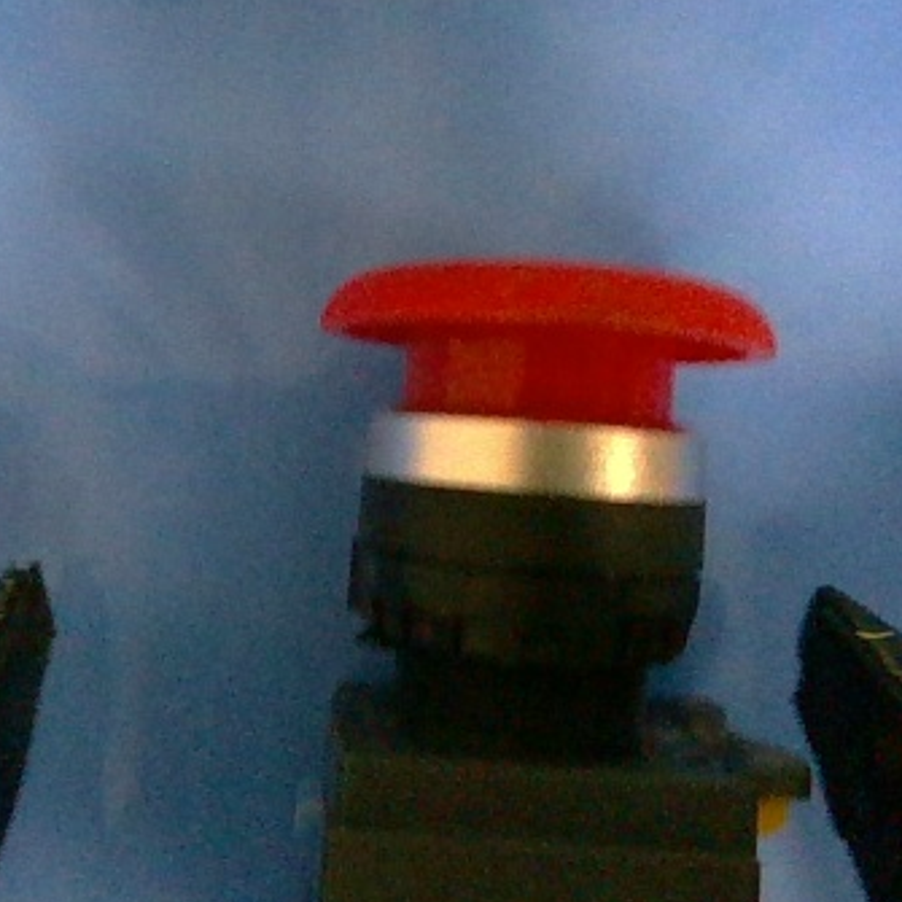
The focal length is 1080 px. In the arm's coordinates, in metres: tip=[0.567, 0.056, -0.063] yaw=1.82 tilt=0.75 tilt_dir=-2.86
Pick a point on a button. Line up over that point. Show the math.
Button: pixel (550, 316)
Spot straight below the gripper: (402, 578)
Offset right in the image ≈ 0.009 m
Offset up in the image ≈ 0.020 m
Image right, in the arm's axes = (cos(yaw), sin(yaw)) = (cos(1.82), sin(1.82)) = (-0.247, 0.969)
Image up, in the arm's axes = (-sin(yaw), cos(yaw)) = (-0.969, -0.247)
Move = offset right · image right + offset up · image up = 0.009 · (-0.247, 0.969) + 0.020 · (-0.969, -0.247) = (-0.022, 0.004) m
New position = tip + move = (0.567, 0.056) + (-0.022, 0.004) = (0.545, 0.060) m
Distance to move = √((-0.022)² + 0.004²) = 0.022 m
Lined up already (within 0.02 m)? 0.022 ≥ 0.02, so no
